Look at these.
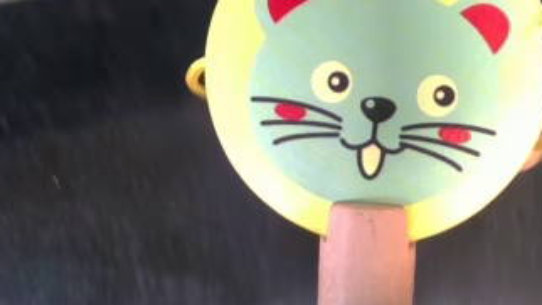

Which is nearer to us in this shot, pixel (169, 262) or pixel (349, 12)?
Pixel (349, 12).
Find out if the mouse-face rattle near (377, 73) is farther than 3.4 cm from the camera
Yes.
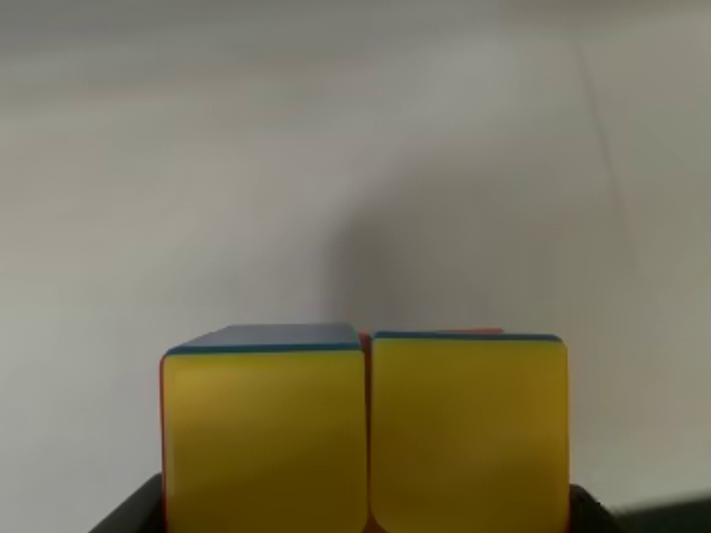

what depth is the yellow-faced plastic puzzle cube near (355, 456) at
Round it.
8 cm.
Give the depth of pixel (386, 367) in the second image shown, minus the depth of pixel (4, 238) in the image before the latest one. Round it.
-17 cm.
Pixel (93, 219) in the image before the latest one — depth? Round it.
24 cm.
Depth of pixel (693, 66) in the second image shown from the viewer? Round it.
21 cm.
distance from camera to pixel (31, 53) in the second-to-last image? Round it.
26 cm.
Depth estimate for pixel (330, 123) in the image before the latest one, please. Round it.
8 cm.
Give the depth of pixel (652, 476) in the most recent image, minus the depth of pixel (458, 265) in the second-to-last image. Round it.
-4 cm.
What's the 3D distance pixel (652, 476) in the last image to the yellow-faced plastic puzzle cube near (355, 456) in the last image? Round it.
13 cm.
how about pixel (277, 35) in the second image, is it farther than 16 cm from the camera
Yes.
